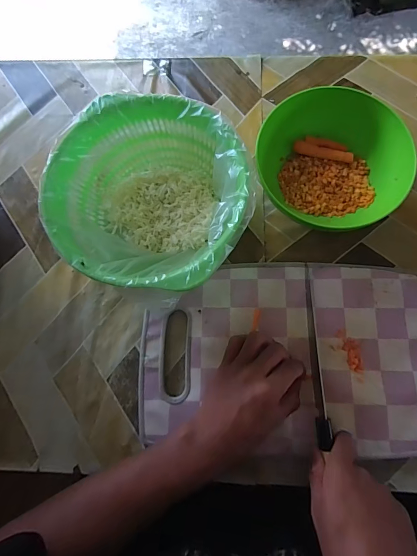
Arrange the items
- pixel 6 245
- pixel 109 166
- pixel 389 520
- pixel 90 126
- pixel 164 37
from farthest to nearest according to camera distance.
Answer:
pixel 164 37
pixel 6 245
pixel 109 166
pixel 90 126
pixel 389 520

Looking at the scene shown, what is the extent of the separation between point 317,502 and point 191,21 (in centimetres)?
201.8

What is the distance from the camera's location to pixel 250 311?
1.426 feet

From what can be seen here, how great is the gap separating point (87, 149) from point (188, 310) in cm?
23.7

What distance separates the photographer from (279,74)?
1.593ft

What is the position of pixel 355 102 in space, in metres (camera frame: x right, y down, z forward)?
(0.190, -0.227, 0.389)

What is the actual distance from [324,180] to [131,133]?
267mm

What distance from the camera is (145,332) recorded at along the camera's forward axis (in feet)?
1.447

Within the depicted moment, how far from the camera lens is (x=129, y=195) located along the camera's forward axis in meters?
0.445

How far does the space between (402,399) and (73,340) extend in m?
0.405

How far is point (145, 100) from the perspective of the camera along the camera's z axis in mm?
367

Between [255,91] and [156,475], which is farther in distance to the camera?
[255,91]

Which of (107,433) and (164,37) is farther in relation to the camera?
(164,37)

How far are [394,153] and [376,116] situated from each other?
0.179 ft

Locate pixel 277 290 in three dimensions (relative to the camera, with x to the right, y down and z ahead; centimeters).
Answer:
(9.0, 1.3, 43.8)

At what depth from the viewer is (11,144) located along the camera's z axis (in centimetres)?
51.3

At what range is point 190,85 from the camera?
49.7cm

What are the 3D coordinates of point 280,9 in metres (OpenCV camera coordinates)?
(0.392, -1.454, 1.574)

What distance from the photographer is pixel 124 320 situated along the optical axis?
0.459 meters

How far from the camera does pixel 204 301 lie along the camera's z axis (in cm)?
44.3

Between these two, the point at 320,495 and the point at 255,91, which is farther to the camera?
the point at 255,91

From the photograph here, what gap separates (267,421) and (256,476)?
9.5 cm

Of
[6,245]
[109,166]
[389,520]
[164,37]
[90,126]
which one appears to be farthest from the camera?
[164,37]
